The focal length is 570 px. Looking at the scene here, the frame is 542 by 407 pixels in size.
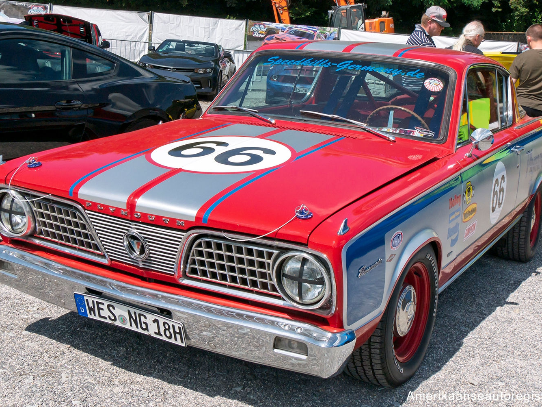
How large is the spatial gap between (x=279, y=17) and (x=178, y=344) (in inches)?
997

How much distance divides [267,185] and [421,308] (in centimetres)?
112

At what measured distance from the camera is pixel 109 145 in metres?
3.24

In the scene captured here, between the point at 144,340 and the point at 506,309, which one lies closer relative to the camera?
the point at 144,340

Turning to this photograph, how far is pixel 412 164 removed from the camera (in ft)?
9.61

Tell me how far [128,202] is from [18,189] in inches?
29.1

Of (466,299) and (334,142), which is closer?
(334,142)

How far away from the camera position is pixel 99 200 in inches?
100

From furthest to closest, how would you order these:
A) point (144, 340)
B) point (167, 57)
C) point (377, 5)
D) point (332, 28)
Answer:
point (377, 5) > point (332, 28) > point (167, 57) > point (144, 340)

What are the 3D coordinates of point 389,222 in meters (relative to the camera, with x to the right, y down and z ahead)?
(0.51, 0.08, 2.43)

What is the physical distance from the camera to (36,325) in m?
3.31

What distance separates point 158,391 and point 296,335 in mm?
936

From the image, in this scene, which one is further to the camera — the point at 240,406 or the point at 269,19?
the point at 269,19

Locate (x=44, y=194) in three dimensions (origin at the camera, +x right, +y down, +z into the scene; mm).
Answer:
(-1093, -43, 2736)

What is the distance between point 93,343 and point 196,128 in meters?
1.43

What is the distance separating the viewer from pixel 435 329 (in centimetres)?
355

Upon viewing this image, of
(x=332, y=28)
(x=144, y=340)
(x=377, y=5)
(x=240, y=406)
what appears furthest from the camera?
(x=377, y=5)

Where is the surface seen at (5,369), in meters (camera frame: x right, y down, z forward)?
(-1.34, 0.84, 2.85)

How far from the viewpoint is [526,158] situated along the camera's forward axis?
13.8 ft

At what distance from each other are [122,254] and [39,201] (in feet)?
1.82

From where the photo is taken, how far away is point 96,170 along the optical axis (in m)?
2.76

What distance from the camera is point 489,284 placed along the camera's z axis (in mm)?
4340

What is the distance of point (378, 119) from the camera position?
3459 millimetres
